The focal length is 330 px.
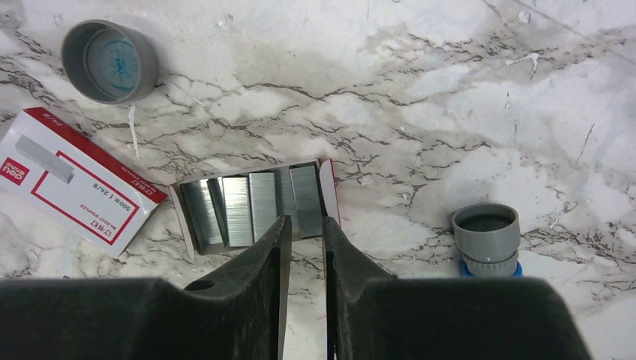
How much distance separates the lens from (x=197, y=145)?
15.7 cm

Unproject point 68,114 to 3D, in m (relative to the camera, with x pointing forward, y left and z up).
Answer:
(0.150, 0.118, 0.032)

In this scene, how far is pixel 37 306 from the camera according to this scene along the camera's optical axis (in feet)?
0.11

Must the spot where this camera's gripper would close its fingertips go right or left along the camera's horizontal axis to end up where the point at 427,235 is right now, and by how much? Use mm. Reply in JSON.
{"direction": "right", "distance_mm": 64}

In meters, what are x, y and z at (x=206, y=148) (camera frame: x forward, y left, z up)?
(0.158, 0.055, 0.016)

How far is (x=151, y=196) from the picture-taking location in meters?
0.15

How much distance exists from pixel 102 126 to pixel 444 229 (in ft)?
0.59

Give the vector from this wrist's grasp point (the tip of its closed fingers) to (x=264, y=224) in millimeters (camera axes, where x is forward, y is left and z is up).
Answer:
(16, 23, -3)

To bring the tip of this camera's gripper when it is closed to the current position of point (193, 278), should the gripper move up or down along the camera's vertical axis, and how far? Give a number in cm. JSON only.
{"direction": "down", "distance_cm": 3.5}

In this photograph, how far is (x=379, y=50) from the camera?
0.486 ft

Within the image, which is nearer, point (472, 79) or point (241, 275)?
point (241, 275)

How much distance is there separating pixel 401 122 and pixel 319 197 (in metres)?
0.06

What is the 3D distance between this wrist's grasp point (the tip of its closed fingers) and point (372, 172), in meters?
0.04

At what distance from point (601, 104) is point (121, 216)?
0.793 feet

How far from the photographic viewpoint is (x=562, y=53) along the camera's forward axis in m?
0.15

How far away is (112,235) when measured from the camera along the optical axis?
0.518 ft

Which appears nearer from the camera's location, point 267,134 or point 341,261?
point 341,261

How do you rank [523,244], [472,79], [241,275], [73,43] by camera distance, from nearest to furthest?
1. [241,275]
2. [73,43]
3. [472,79]
4. [523,244]

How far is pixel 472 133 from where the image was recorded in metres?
0.16

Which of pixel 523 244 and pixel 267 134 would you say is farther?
pixel 523 244

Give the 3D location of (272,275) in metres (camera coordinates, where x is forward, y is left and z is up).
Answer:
(0.088, 0.013, -0.025)

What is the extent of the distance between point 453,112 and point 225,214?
0.406ft

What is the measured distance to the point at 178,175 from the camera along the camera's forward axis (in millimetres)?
161

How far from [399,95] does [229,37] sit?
8.2 centimetres

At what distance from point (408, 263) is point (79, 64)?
7.30 inches

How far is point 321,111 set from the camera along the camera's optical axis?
6.10 inches

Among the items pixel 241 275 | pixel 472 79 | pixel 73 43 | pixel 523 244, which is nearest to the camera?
pixel 241 275
